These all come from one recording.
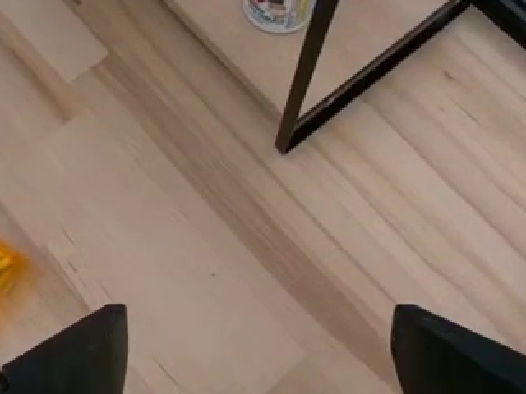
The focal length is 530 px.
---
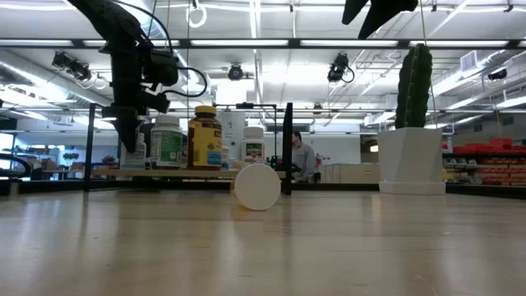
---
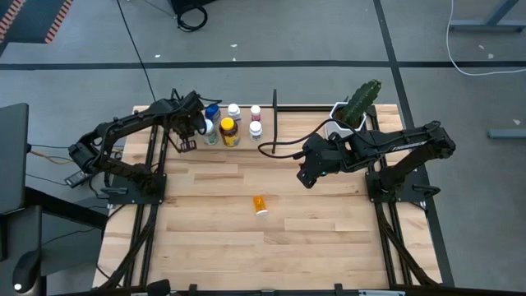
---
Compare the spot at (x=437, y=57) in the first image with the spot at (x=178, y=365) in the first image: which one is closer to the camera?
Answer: the spot at (x=178, y=365) in the first image
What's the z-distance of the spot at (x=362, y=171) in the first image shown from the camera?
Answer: around 405mm
